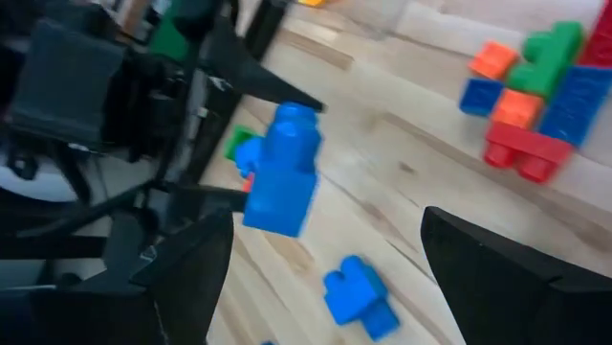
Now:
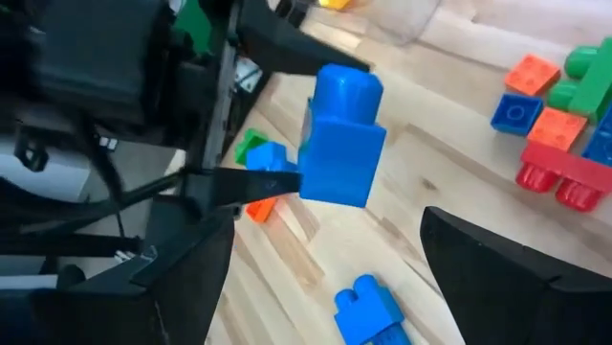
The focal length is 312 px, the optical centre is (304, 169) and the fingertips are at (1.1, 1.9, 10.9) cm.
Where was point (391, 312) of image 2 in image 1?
[376, 289]
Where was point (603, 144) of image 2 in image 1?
[556, 120]
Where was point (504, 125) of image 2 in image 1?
[470, 107]
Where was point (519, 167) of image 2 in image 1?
[485, 146]
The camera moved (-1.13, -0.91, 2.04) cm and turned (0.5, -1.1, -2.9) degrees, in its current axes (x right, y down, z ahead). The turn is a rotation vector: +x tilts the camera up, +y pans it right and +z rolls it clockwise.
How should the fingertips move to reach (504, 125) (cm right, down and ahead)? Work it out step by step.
In image 1: (470, 107)
Lens distortion: small
Corrected for the turn = (470, 107) rotated by (-0.5, 1.1, 2.9) degrees = (480, 118)
Shift in x = 480 − 504 = -24 px
Pixels from centre = 480 − 304 = 176 px
Depth = (focal length × move right − pixels from centre × move ahead) ÷ shift = (312 × (-1.13) − 176 × 2.04) ÷ (-24) = (-352.56 − 359.04) ÷ (-24) = -711.6 ÷ (-24) = 29.7 cm
Right of the camera ≈ 19.3 cm
Down from the camera ≈ -4.3 cm
From the fingertips = (right, down, depth) − fingertips = (19.3, -4.3, 29.7) − (1.1, 1.9, 10.9) = (18.2, -6.2, 18.8) cm
Would closing now pinch that exact spot? no
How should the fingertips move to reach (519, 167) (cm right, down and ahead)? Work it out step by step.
In image 1: (485, 146)
Lens distortion: small
Corrected for the turn = (485, 146) rotated by (-0.5, 1.1, 2.9) degrees = (494, 158)
Shift in x = 494 − 519 = -25 px
Pixels from centre = 494 − 304 = 190 px
Depth = (focal length × move right − pixels from centre × move ahead) ÷ shift = (312 × (-1.13) − 190 × 2.04) ÷ (-25) = (-352.56 − 387.6) ÷ (-25) = -740.16 ÷ (-25) = 29.6 cm
Right of the camera ≈ 20.7 cm
Down from the camera ≈ -0.3 cm
From the fingertips = (right, down, depth) − fingertips = (20.7, -0.3, 29.6) − (1.1, 1.9, 10.9) = (19.6, -2.2, 18.7) cm
Would closing now pinch that exact spot? no
